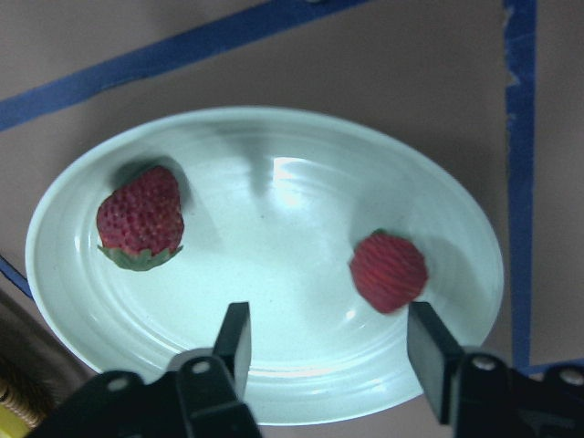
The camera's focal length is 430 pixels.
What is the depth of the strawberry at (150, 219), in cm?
15.4
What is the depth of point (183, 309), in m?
0.214
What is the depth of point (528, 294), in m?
0.212
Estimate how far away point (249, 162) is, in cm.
15.4
